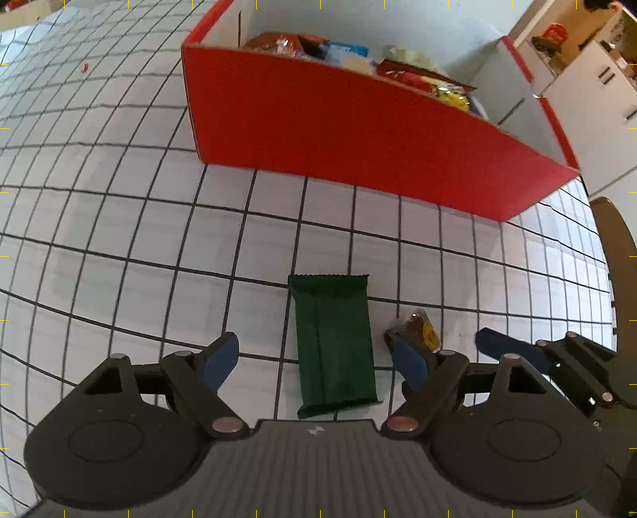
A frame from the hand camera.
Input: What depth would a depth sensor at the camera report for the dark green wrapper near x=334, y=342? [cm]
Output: 18.2 cm
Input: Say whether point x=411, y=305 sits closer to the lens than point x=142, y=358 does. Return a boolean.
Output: False
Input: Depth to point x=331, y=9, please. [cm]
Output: 23.0 cm
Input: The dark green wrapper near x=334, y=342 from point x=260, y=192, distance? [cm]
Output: 11.6 cm
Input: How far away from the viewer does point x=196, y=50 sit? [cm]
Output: 10.5 cm
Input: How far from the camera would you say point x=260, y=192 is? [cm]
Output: 20.8 cm
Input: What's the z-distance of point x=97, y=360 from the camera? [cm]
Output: 15.1 cm
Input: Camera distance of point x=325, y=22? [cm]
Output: 24.7 cm
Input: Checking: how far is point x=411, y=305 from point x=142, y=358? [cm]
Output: 18.8 cm
